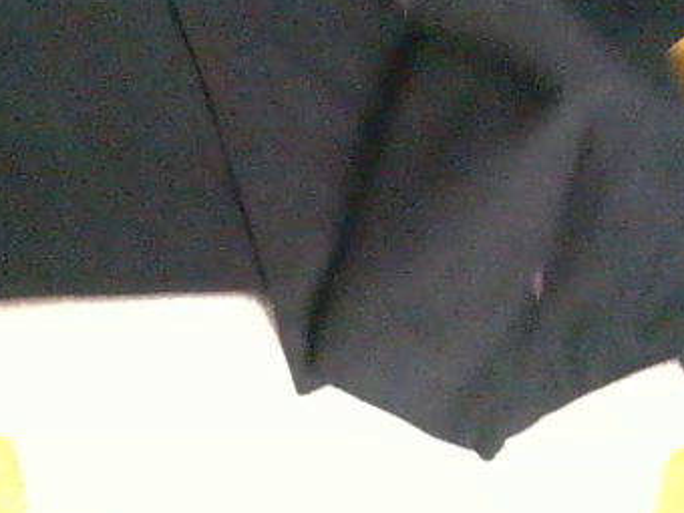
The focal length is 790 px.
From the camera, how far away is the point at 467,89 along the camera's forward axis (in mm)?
234

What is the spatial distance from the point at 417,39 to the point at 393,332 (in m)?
0.085

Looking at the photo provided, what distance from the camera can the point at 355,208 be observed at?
21.6cm

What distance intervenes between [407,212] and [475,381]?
5.1cm

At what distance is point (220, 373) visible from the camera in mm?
198

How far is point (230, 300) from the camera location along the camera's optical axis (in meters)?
0.202

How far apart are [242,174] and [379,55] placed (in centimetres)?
5.4

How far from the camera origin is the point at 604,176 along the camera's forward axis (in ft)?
0.823

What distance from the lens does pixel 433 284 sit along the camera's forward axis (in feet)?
0.731

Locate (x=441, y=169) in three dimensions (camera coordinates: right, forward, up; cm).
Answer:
(2.9, 22.7, 2.5)

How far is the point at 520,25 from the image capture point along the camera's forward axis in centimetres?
24.4

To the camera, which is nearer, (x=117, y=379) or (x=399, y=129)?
(x=117, y=379)

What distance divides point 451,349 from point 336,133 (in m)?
0.068

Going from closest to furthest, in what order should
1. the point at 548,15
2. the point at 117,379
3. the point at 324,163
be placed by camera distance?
the point at 117,379
the point at 324,163
the point at 548,15

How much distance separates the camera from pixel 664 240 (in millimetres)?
258

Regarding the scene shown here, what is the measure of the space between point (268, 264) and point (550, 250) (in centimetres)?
8.8

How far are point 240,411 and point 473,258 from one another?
0.259ft

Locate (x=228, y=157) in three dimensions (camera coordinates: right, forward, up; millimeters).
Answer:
(-29, 205, 26)

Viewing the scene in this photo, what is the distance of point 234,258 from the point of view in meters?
0.203

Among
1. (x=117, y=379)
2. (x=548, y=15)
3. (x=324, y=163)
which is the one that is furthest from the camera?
(x=548, y=15)

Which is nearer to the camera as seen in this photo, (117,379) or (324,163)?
(117,379)

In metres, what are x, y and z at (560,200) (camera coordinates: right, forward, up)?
(0.067, 0.243, 0.017)

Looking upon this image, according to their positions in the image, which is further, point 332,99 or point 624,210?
point 624,210
